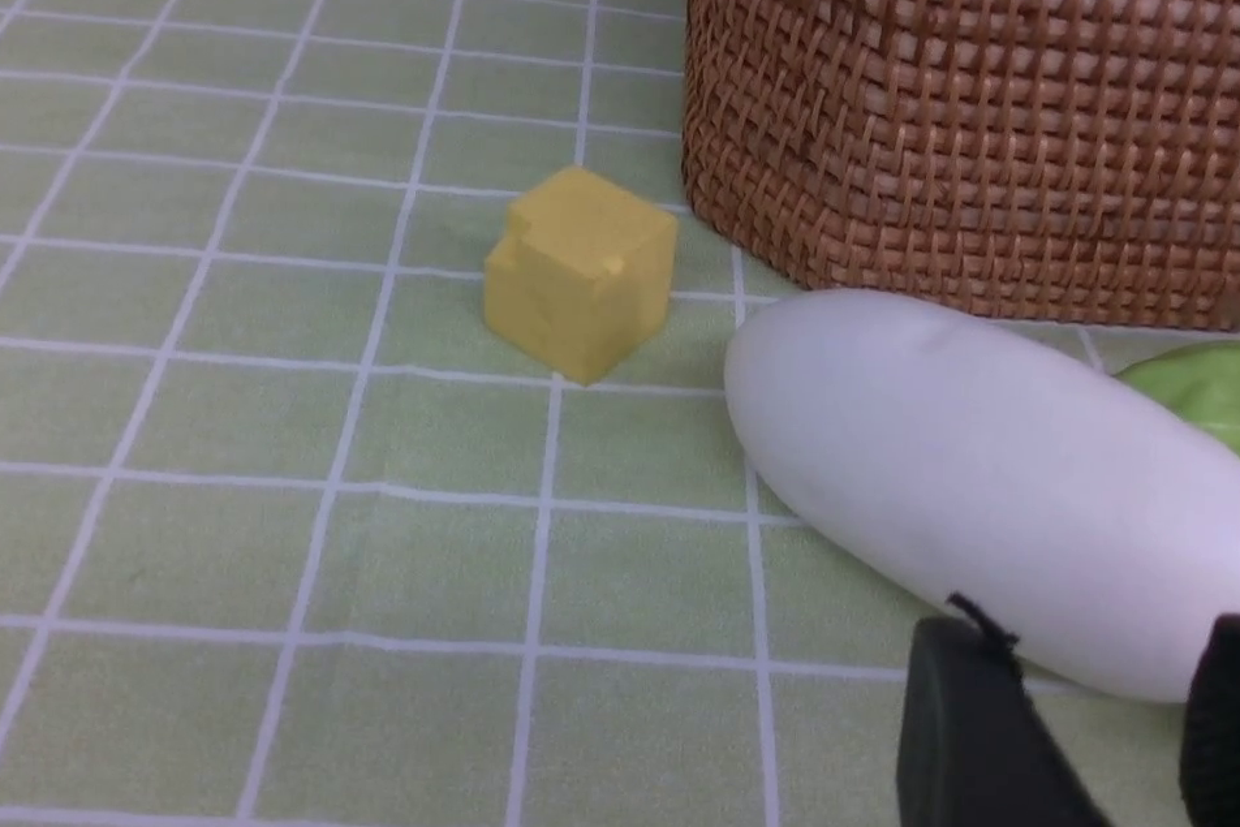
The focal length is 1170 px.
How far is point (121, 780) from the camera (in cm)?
20.9
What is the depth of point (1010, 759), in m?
0.086
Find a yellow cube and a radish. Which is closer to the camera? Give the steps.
Yellow cube: pixel (576, 296), depth: about 27.0 cm
Radish: pixel (976, 462), depth: about 21.5 cm
Depths: 21.5 < 27.0
Closer: radish
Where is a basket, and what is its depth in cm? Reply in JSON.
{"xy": [1051, 120], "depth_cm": 27.6}
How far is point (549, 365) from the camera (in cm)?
29.2
